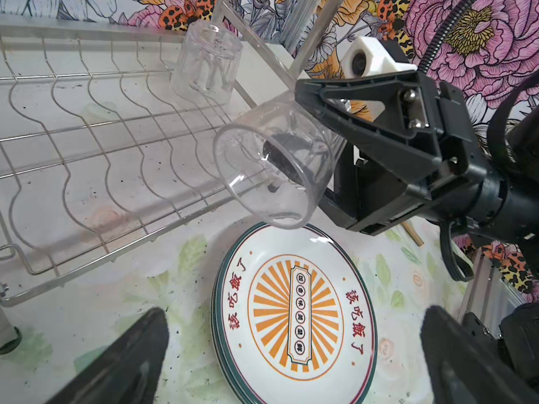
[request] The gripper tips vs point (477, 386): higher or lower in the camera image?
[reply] Higher.
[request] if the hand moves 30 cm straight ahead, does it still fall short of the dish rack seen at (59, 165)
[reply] No.
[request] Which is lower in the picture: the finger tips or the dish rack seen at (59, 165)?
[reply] The finger tips.
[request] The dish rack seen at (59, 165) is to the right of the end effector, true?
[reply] No.
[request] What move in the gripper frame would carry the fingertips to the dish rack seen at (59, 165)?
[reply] Left 25.3 cm, down 5.1 cm, forward 21.5 cm.
